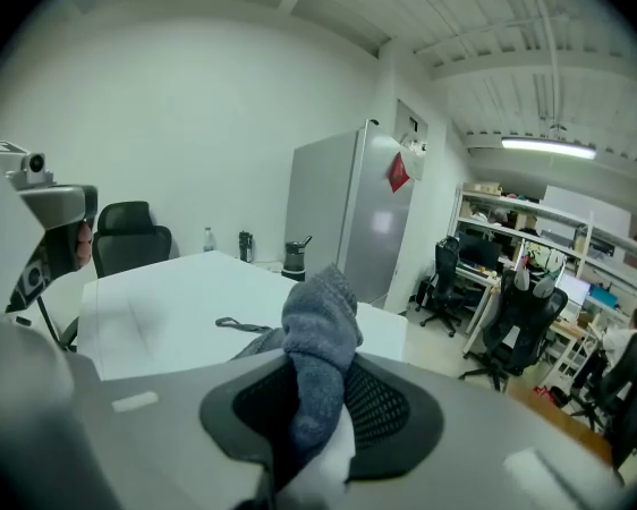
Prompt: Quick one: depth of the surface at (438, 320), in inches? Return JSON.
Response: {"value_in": 74.5}

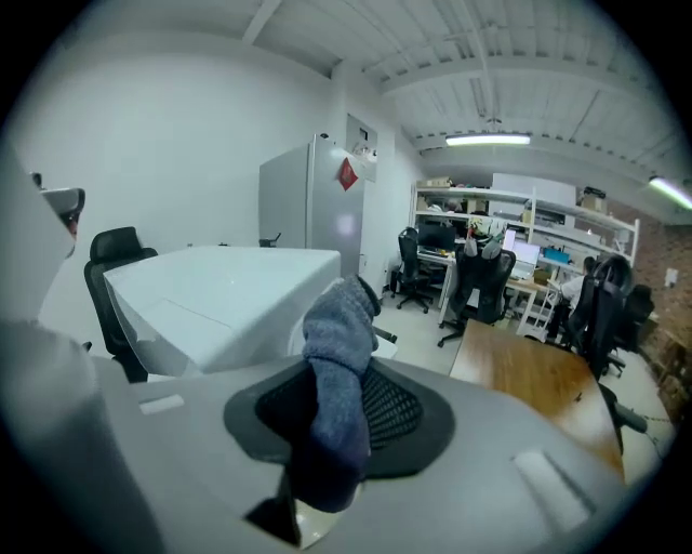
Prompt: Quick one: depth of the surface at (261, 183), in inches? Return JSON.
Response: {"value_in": 37.5}

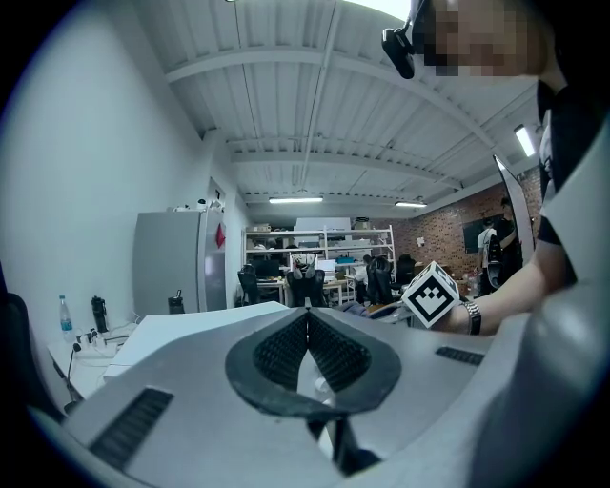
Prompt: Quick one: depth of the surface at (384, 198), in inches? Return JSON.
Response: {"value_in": 153.2}

